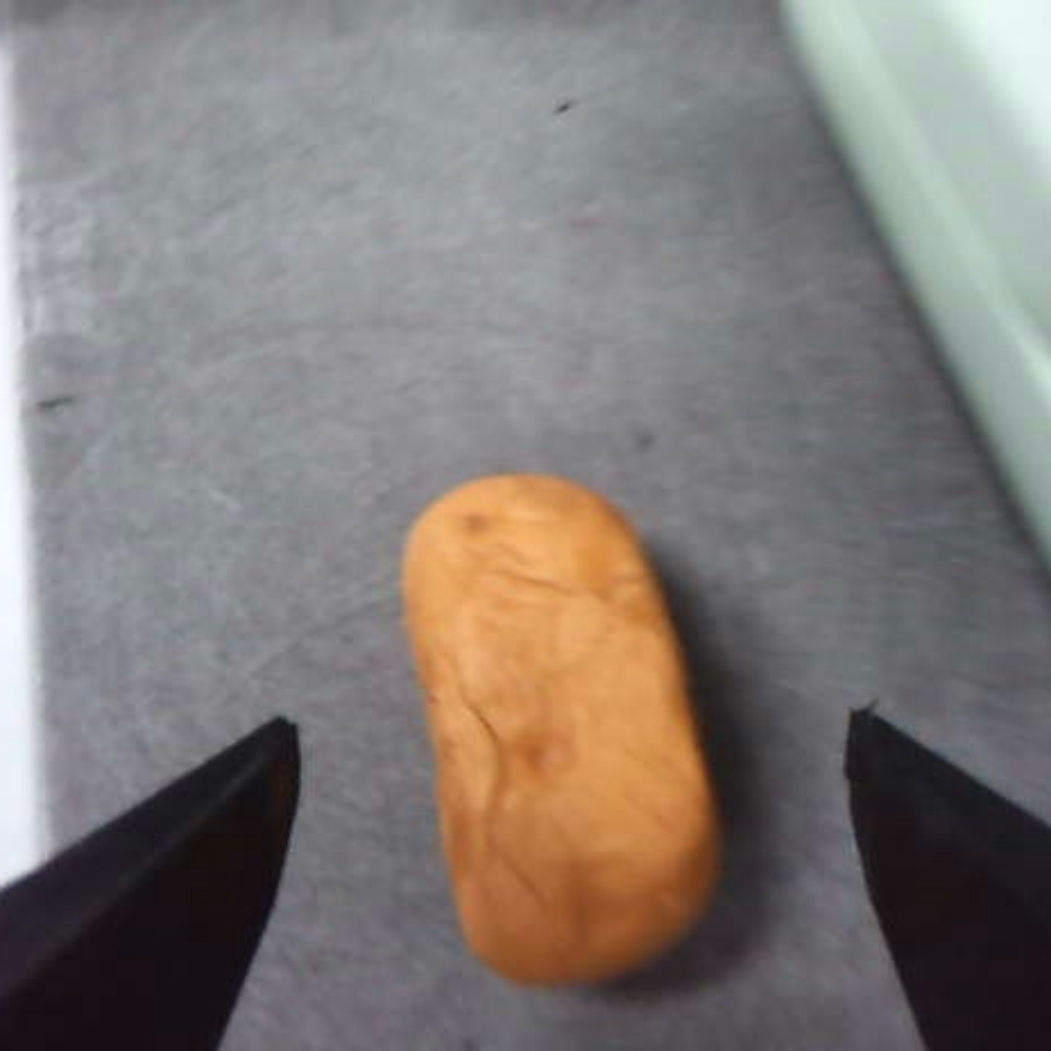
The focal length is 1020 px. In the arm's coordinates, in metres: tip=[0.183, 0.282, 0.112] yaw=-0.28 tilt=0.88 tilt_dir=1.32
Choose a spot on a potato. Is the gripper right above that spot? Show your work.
Potato: pixel (556, 723)
Spot straight below the gripper: (584, 830)
Error right in the picture ≈ -0.005 m
Error up in the picture ≈ 0.017 m
Picture right, in the arm's axes = (cos(yaw), sin(yaw)) = (cos(-0.28), sin(-0.28)) = (0.961, -0.276)
Picture up, in the arm's axes = (-sin(yaw), cos(yaw)) = (0.276, 0.961)
Move = error right · picture right + error up · picture up = -0.005 · (0.961, -0.276) + 0.017 · (0.276, 0.961) = (0.000, 0.018) m
Target = tip + move = (0.183, 0.282) + (0.000, 0.018) = (0.183, 0.300) m
Length of the move = √(0.000² + 0.018²) = 0.018 m
Lined up (within 0.02 m)? 0.018 < 0.02, so yes
